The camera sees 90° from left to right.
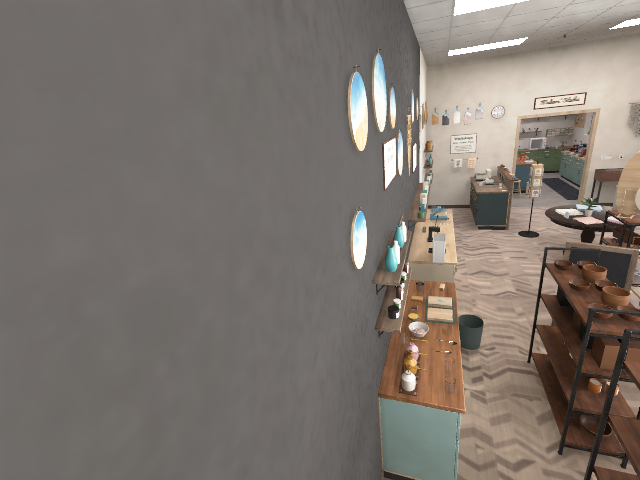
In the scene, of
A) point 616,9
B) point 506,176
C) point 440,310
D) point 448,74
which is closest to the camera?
point 440,310

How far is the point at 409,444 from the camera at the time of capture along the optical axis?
229.3cm

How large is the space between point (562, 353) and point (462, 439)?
1.200 metres

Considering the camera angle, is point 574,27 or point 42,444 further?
point 574,27

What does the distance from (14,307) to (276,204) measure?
529 millimetres

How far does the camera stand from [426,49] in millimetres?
5710

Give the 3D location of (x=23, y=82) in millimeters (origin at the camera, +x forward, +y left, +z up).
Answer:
(300, 280, 149)

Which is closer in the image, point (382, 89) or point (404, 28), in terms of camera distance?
point (382, 89)

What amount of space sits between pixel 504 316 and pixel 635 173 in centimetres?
219.2

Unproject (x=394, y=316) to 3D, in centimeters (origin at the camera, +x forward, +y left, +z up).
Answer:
(209.6, -49.2, -50.5)

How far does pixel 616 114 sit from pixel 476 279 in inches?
223.83

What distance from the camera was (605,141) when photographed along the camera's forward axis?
736.8 cm

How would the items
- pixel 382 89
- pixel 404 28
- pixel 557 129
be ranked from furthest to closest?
pixel 557 129 > pixel 404 28 > pixel 382 89

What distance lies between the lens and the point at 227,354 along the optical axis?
60.4cm

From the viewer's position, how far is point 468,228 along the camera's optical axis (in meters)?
7.424

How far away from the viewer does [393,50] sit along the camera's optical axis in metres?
2.536

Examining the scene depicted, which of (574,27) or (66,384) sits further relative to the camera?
(574,27)

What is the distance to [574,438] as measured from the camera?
99.10 inches

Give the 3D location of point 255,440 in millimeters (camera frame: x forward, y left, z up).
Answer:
(706, 143, -446)

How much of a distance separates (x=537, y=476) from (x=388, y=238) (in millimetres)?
2128

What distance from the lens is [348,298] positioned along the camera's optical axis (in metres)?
1.423

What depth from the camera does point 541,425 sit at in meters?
2.790

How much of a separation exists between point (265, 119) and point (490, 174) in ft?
28.401
